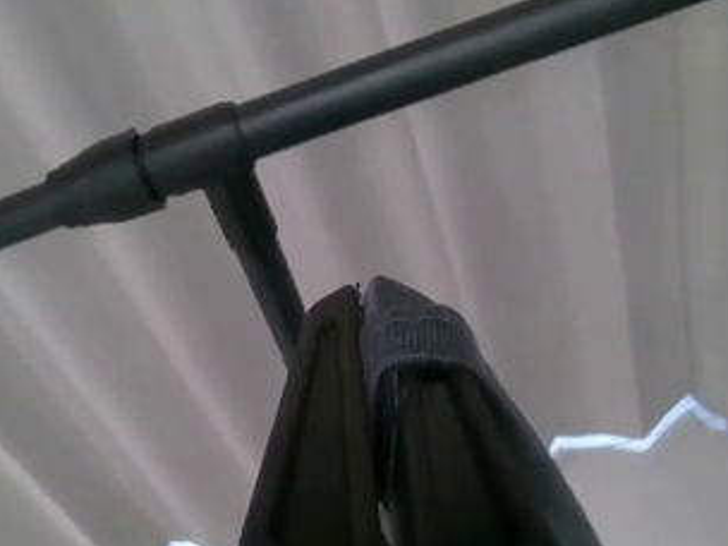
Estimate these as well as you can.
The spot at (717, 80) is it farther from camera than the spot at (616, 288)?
no
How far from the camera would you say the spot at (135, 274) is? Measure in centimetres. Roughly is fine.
roughly 108 centimeters
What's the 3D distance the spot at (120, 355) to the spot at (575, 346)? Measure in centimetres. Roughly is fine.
roughly 74 centimeters
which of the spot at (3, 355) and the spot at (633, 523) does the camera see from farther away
the spot at (633, 523)
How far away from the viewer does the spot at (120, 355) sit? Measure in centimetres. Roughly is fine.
roughly 119 centimeters
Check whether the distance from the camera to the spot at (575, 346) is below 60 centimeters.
no
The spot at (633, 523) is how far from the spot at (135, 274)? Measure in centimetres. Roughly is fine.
roughly 92 centimeters
